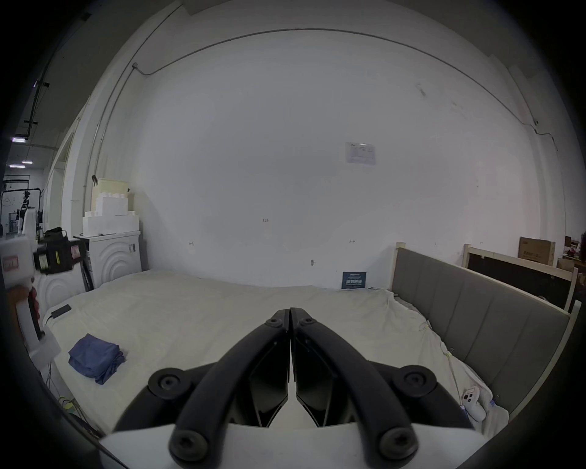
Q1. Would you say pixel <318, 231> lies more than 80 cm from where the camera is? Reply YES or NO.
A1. YES

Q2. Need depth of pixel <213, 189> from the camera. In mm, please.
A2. 1228

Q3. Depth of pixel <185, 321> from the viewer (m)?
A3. 0.630

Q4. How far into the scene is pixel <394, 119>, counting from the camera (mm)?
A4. 1051

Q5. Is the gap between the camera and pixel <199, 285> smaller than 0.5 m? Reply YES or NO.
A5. NO

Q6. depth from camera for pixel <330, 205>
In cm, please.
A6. 116.7

